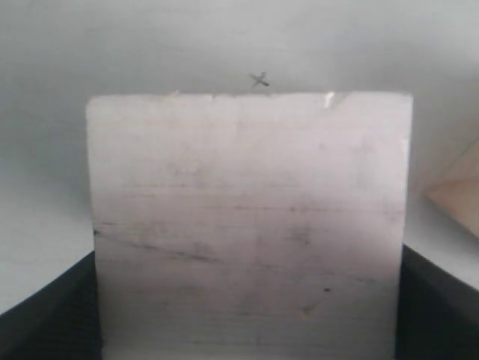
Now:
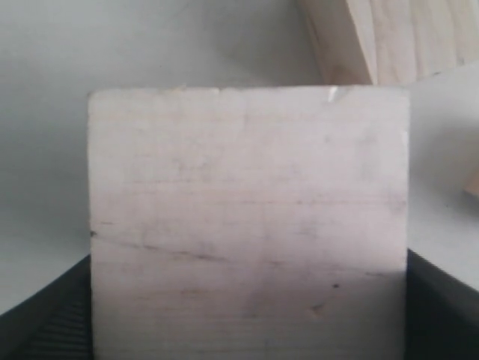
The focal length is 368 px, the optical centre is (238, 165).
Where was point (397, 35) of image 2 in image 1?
out of view
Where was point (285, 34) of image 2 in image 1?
out of view
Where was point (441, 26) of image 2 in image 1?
out of view
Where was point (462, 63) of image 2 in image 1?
out of view
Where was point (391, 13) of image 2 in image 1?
out of view
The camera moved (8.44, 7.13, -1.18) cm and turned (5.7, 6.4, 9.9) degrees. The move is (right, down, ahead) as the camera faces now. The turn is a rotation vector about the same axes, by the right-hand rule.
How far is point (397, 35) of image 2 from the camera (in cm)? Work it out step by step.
In image 1: out of view, so can't triangulate
Estimated depth ~ 12.3 cm
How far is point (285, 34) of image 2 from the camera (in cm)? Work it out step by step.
In image 1: out of view, so can't triangulate
Estimated depth ~ 18.0 cm
